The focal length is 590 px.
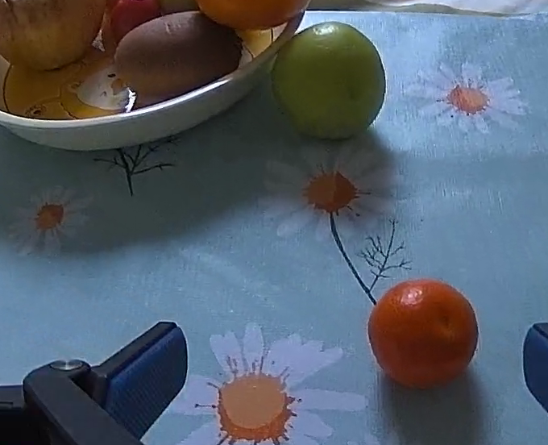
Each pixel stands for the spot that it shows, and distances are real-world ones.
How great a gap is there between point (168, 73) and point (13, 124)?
3.12 inches

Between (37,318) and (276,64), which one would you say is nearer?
(37,318)

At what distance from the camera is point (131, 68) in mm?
290

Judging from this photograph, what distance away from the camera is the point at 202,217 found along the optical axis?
0.849 feet

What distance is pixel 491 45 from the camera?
329 millimetres

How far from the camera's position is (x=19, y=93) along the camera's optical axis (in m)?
0.32

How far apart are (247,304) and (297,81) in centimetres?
10.1

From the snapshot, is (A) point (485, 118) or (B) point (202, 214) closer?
(B) point (202, 214)

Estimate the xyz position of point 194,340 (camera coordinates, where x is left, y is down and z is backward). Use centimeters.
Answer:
(3.0, 4.4, -21.9)

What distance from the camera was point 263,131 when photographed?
29.1cm

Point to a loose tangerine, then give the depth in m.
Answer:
(424, 332), 0.184 m

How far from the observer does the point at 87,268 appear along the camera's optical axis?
0.24 m

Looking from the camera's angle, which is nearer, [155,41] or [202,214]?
[202,214]

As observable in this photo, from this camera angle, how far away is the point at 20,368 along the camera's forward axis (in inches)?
8.48

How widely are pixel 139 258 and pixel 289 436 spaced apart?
0.325 feet

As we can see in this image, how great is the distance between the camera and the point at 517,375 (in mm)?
197

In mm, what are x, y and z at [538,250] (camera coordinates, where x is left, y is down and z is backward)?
(-109, 12, -232)

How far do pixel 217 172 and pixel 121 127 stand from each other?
4.9 cm

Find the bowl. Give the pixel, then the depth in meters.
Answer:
[76, 125], 0.250 meters

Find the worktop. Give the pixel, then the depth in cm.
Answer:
(545, 193), 25.1 cm
